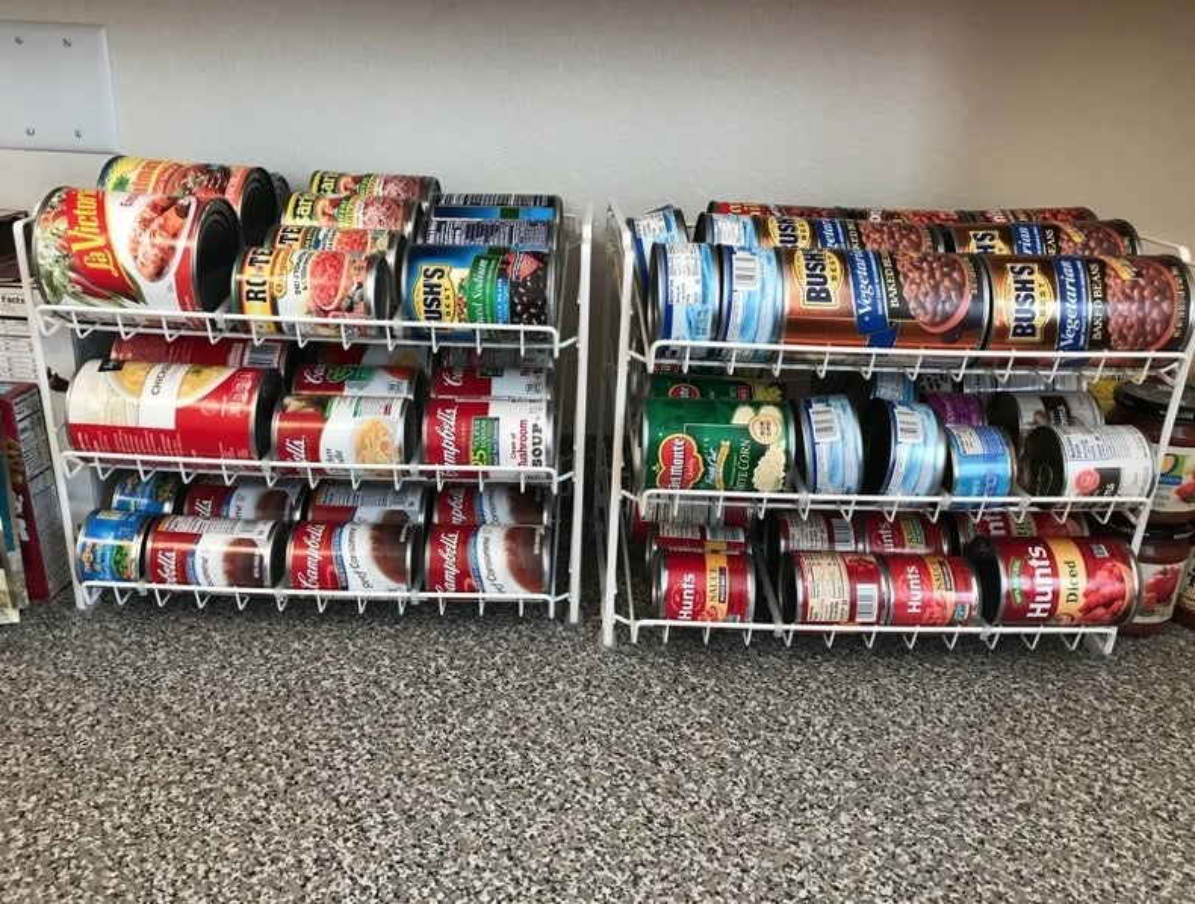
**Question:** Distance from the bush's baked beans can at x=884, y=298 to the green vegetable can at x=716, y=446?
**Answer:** It's about 15.1 centimeters.

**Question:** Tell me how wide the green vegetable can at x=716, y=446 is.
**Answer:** Looks like 6.2 centimeters.

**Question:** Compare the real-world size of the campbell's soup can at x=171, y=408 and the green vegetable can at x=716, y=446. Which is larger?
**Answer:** It'd be the campbell's soup can.

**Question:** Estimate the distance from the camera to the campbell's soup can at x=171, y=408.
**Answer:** It's 95.9 centimeters away.

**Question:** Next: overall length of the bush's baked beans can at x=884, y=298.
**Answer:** I make the bush's baked beans can at x=884, y=298 about 13.5 centimeters.

